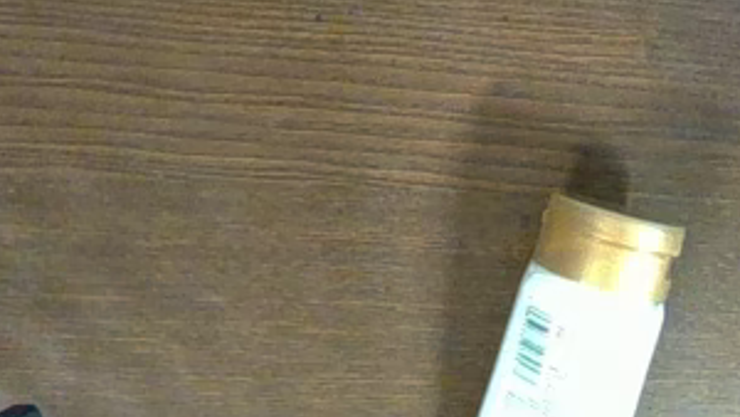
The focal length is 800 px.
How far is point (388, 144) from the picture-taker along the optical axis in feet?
0.974

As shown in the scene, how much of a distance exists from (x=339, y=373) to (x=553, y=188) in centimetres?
10.7

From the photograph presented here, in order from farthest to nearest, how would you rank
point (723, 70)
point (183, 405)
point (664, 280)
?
point (183, 405) > point (723, 70) > point (664, 280)

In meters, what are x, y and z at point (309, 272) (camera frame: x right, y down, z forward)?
(-0.021, 0.023, 0.305)

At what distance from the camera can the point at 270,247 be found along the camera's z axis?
0.996 feet

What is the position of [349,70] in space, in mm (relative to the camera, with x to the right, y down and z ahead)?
(-7, -51, 294)

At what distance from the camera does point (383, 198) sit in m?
0.300

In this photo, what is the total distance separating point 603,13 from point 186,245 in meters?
0.176

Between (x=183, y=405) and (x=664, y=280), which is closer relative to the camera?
(x=664, y=280)

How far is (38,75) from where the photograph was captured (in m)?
0.298

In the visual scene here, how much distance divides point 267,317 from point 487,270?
84 mm

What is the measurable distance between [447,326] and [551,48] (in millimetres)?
112

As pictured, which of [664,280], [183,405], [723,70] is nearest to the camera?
[664,280]

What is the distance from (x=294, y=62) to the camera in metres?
0.294

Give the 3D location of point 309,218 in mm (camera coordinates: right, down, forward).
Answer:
(-21, 3, 302)

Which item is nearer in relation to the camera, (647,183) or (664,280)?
(664,280)

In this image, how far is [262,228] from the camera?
30.3 cm

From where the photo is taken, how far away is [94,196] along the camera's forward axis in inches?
11.94

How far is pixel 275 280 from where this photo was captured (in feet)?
1.002

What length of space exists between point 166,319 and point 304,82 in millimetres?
101

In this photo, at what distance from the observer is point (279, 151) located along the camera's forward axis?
29.9 centimetres

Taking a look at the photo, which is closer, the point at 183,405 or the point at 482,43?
the point at 482,43

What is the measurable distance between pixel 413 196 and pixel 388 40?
58 millimetres
